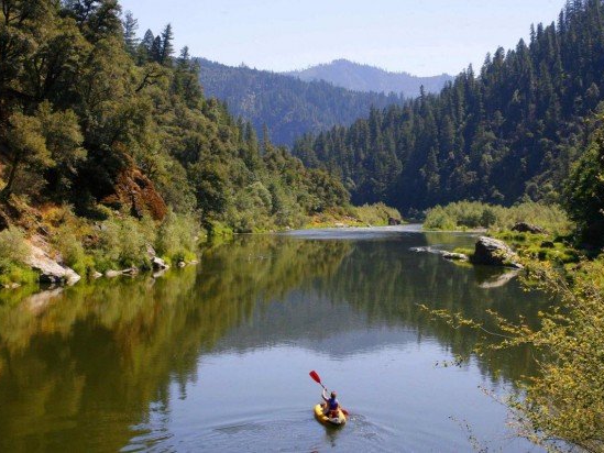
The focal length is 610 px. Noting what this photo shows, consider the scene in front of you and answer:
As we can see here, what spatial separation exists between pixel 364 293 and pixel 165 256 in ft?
79.5

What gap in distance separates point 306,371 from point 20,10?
49690 millimetres

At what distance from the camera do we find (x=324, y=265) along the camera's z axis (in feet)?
246

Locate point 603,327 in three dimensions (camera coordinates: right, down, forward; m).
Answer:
(5.59, 1.87, 11.27)

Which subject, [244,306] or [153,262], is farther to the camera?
[153,262]

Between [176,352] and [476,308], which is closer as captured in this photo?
[176,352]

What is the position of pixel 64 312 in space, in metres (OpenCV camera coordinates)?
(-15.77, 5.73, 41.11)

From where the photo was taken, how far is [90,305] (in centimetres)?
4426

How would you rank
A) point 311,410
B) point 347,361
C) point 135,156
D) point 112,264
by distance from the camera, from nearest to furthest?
point 311,410 < point 347,361 < point 112,264 < point 135,156

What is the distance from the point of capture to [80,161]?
63180 mm

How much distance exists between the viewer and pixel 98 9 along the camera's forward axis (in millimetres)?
68021

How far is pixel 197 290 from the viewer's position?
53.3 meters

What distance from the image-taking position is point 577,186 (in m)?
76.5

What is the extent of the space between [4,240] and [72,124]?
44.1ft

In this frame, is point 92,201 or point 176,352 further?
point 92,201

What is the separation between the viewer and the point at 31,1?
5850cm

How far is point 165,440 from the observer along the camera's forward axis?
21.2 m

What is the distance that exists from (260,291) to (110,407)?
3031cm

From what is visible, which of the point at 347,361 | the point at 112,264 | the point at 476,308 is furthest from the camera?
the point at 112,264

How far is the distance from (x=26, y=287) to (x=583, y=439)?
44.8 meters

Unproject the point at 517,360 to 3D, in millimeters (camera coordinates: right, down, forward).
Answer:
(11536, 7152, 32592)

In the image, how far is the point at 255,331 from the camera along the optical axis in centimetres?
3939

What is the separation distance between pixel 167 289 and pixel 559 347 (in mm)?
44165
